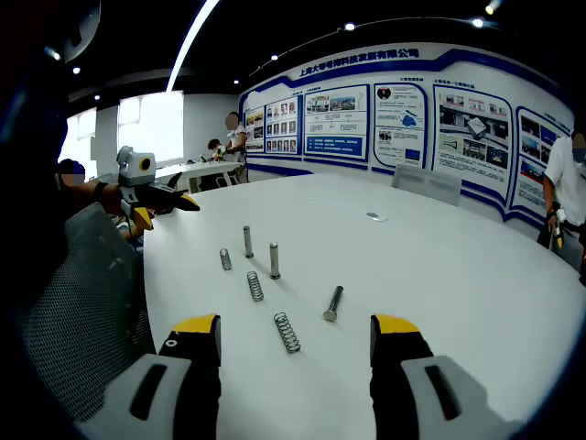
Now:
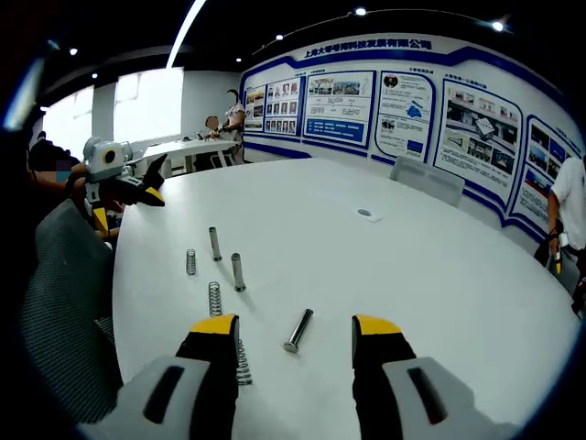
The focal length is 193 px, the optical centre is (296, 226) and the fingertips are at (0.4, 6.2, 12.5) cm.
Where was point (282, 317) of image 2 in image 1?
[317, 295]
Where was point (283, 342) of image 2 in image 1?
[322, 313]
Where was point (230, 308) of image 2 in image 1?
[268, 293]
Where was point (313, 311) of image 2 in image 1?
[342, 288]
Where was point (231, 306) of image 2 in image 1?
[269, 292]
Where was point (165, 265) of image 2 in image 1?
[200, 263]
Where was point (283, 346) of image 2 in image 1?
[322, 317]
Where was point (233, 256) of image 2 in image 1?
[271, 244]
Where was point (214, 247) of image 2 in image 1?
[247, 245]
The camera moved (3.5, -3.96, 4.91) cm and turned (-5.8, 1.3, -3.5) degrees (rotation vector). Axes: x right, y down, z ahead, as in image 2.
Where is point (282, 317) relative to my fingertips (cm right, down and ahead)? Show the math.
Match in image 1: (317, 295)
Lens distortion: too large to triangulate
Depth by eye ≈ 21.6 cm
Right of the camera ≈ -1.7 cm
Down from the camera ≈ 11.1 cm
From the fingertips = (right, down, depth) - fingertips = (-1.7, 11.1, 21.6) - (0.4, 6.2, 12.5) = (-2.1, 4.9, 9.1) cm
Between the fingers? no
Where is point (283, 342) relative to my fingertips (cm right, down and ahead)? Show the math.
Match in image 1: (322, 313)
Lens distortion: too large to triangulate
Depth by eye ≈ 18.7 cm
Right of the camera ≈ -1.5 cm
Down from the camera ≈ 12.9 cm
From the fingertips = (right, down, depth) - fingertips = (-1.5, 12.9, 18.7) - (0.4, 6.2, 12.5) = (-1.9, 6.7, 6.2) cm
Between the fingers? no
